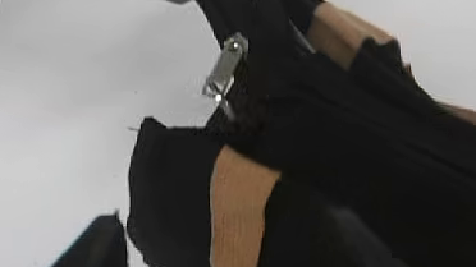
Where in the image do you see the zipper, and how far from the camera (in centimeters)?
(224, 69), 27 centimeters
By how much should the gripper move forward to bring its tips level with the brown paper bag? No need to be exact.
There isn't a brown paper bag in this view.
